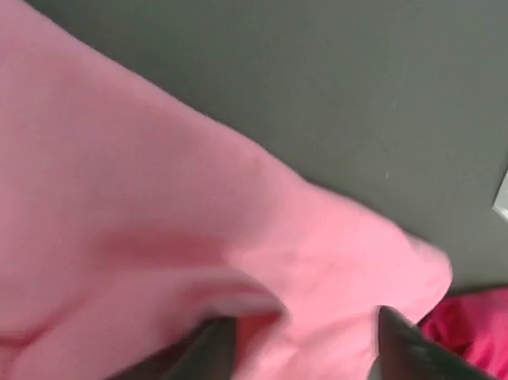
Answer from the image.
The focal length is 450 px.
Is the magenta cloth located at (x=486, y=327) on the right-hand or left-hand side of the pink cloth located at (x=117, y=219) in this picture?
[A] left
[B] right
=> [B]
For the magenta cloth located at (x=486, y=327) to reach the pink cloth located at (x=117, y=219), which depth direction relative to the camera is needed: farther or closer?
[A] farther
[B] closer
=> [B]
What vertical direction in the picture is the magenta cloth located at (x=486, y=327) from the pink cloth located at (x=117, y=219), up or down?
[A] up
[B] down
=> [B]
